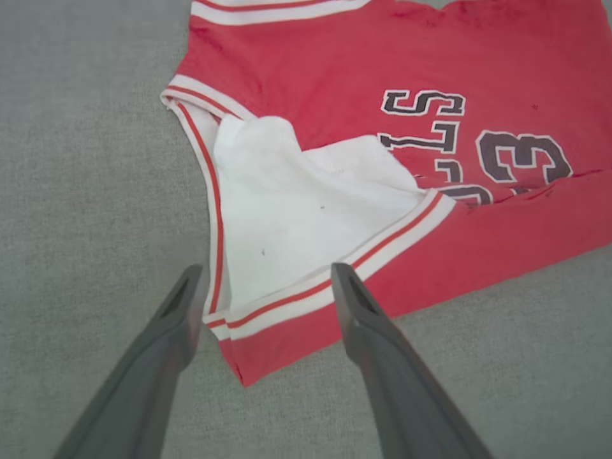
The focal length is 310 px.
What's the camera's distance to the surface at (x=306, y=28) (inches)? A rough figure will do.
~10in

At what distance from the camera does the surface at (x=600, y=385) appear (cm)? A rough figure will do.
~24cm

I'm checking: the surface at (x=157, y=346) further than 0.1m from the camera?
no

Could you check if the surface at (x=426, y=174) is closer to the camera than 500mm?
yes

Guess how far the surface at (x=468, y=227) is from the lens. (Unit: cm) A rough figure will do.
~20cm

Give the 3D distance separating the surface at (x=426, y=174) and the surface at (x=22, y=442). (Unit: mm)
~299mm

